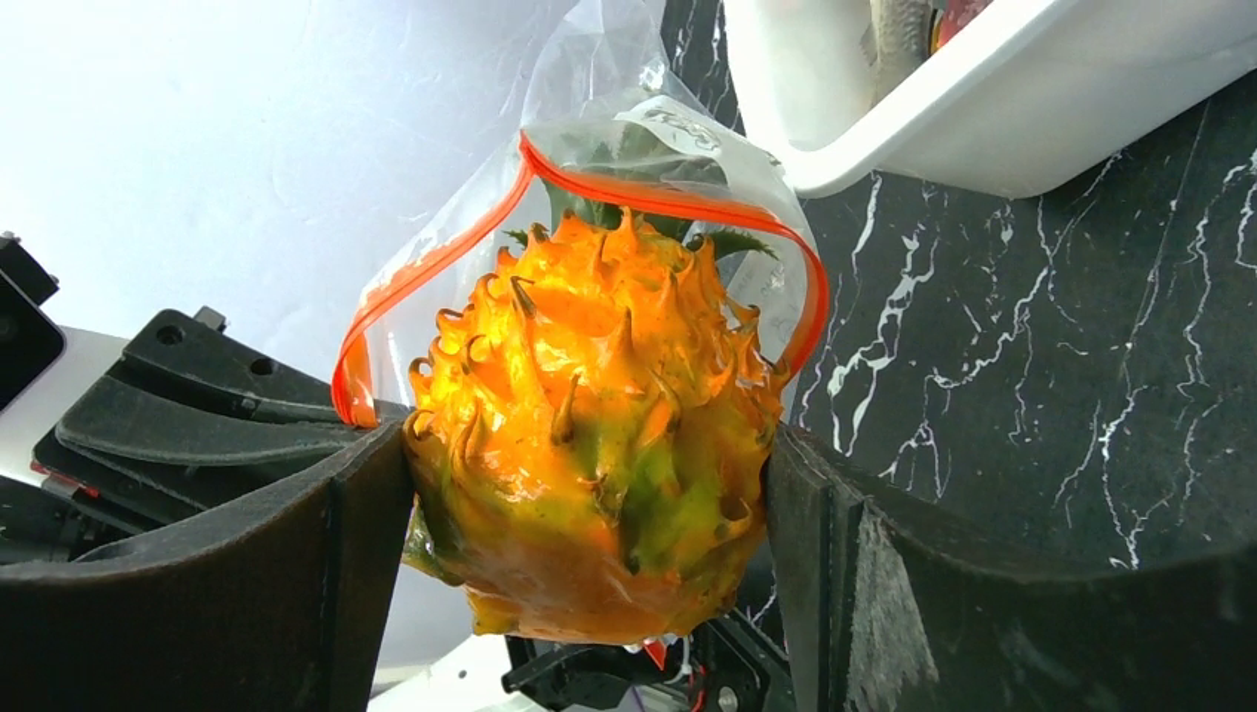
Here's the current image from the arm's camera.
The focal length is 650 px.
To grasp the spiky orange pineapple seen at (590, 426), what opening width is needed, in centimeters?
It measures about 7.5 centimeters.

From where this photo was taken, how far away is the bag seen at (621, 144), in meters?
0.170 meters from the camera.

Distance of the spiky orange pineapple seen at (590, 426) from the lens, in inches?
About 4.7 inches from the camera.

